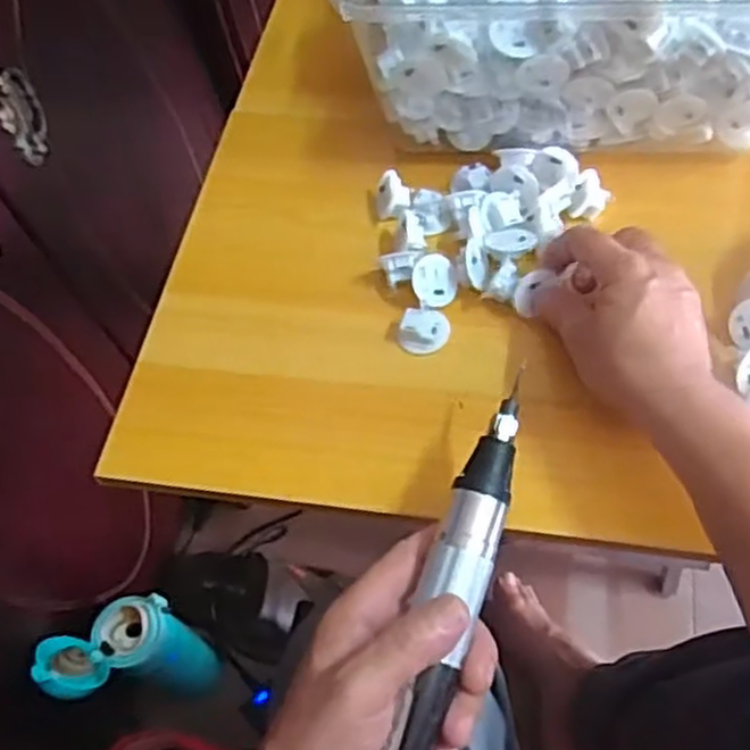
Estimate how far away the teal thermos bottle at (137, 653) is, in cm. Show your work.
Opposite edges: (29, 674), (221, 664)
Physical size: about 18.2 cm
Apparent size = sqrt((221 - 29)^2 + (674 - 664)^2) = 192 px
Focal length: about 850 px
Depth = focal length * physical size / apparent size = 850 * 18.2 / 192 = 80.6 cm
